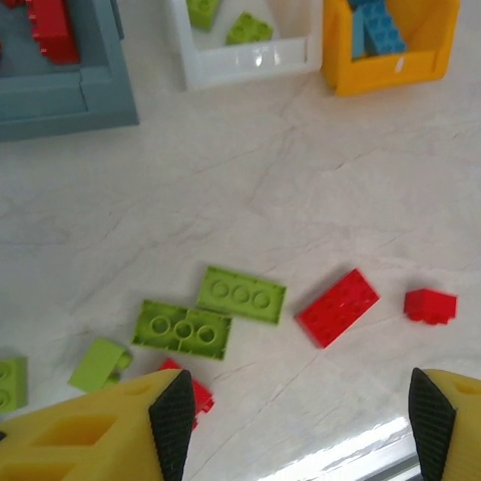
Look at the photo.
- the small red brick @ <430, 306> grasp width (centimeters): 4.2
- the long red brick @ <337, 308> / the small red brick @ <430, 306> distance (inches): 3.0
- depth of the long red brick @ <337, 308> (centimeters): 30.8
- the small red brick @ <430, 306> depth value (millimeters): 316
